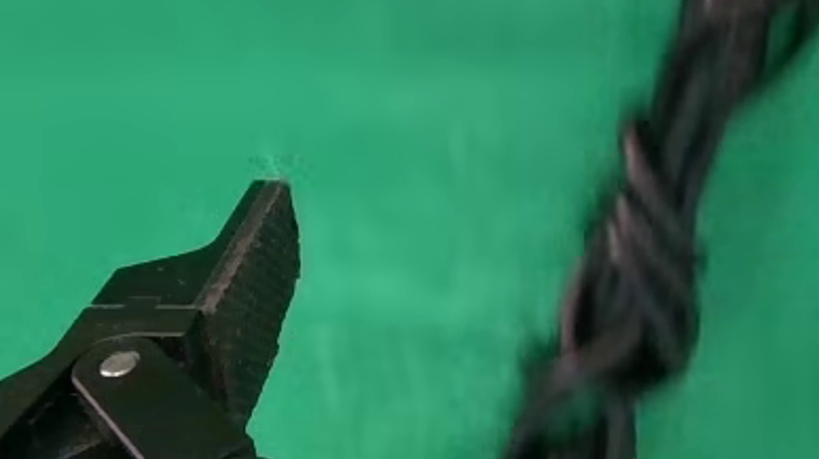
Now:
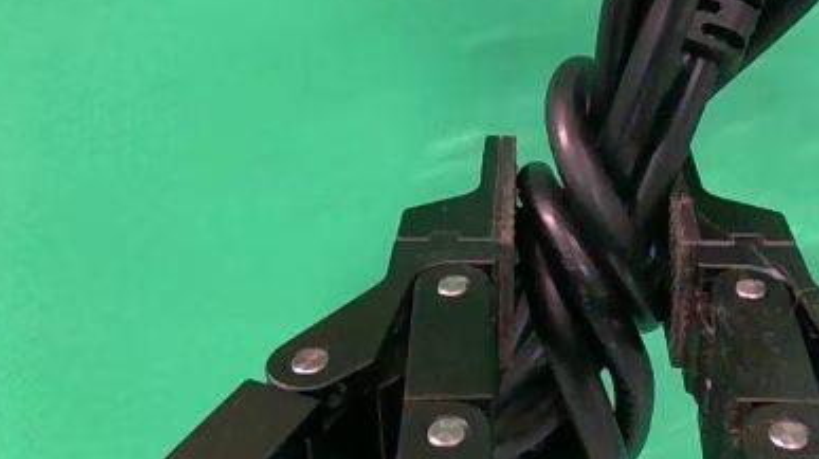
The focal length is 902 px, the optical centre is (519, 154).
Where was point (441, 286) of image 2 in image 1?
on the gripper
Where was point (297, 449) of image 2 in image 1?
on the gripper
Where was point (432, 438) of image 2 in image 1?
on the gripper
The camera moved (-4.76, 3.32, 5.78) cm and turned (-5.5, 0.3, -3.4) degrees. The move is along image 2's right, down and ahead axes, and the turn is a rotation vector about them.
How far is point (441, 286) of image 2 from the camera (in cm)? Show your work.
Same point in image 1: it moves with the camera, so can't triangulate
Estimated depth ~ 11.6 cm
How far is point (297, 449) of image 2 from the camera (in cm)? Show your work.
Same point in image 1: it moves with the camera, so can't triangulate
Estimated depth ~ 9.7 cm
